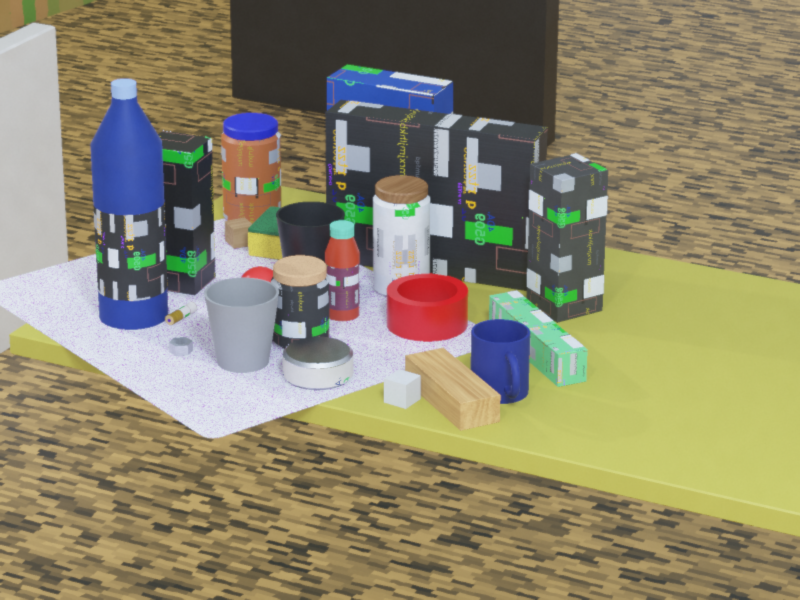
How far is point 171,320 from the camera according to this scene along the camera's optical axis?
10.107 ft

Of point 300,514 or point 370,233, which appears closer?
point 370,233

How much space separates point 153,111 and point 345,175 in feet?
9.286

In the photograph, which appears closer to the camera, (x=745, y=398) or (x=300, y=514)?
(x=745, y=398)

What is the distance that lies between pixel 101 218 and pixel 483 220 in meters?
0.498

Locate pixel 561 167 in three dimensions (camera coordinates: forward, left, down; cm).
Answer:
(306.0, -20.2, -16.5)

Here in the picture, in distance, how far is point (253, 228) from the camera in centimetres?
327.2

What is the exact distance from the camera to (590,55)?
6.392 metres

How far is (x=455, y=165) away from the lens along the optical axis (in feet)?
10.348

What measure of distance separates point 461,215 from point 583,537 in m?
1.052

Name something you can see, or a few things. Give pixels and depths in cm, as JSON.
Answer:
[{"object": "jar", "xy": [300, 299], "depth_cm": 298.2}, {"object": "battery", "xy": [181, 313], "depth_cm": 309.1}]

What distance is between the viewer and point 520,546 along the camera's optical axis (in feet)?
13.275

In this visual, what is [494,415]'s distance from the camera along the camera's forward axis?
2.838 m

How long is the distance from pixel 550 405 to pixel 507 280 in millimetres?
342

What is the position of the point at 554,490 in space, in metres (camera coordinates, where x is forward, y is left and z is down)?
(4.223, -0.266, 0.328)

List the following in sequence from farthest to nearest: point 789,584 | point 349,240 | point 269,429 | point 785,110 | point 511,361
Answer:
point 785,110 > point 269,429 > point 789,584 > point 349,240 > point 511,361

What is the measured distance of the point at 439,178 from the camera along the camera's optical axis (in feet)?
10.399

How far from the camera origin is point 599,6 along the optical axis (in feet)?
22.261
